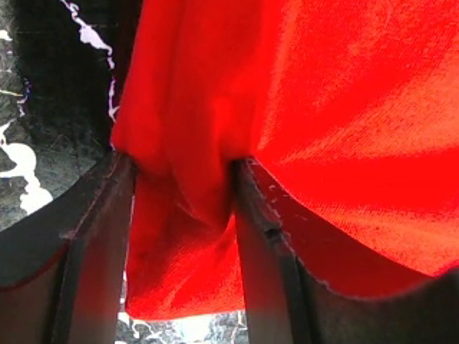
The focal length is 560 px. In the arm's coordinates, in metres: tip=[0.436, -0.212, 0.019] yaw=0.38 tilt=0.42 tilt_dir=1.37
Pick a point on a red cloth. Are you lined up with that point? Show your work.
Red cloth: pixel (395, 10)
Going straight down, the gripper lands at: (181, 168)
Error right in the image ~ 0.053 m
Error up in the image ~ 0.041 m
Image right, in the arm's axes = (cos(yaw), sin(yaw)) = (cos(0.38), sin(0.38)) = (0.929, 0.371)
Image up, in the arm's axes = (-sin(yaw), cos(yaw)) = (-0.371, 0.929)
Move = error right * image right + error up * image up = 0.053 * (0.929, 0.371) + 0.041 * (-0.371, 0.929) = (0.034, 0.058) m
Target = tip + move = (0.436, -0.212) + (0.034, 0.058) = (0.470, -0.154) m
Length of the move = sqrt(0.034**2 + 0.058**2) = 0.067 m
Lined up (within 0.02 m)? 0.067 >= 0.02, so no
